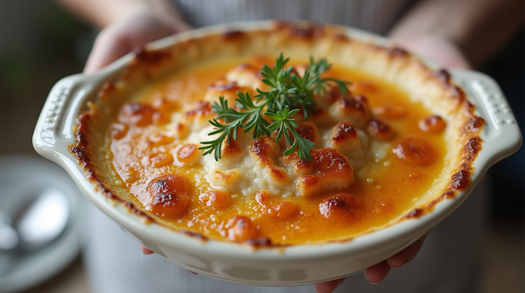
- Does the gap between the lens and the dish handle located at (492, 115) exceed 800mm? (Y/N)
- N
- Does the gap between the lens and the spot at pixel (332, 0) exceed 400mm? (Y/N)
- Y
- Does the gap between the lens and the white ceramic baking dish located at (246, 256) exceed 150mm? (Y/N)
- Y
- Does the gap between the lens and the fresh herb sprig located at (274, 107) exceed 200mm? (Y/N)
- Y
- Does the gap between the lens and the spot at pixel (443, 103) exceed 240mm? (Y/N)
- Y
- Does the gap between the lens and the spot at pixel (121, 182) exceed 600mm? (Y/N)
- N
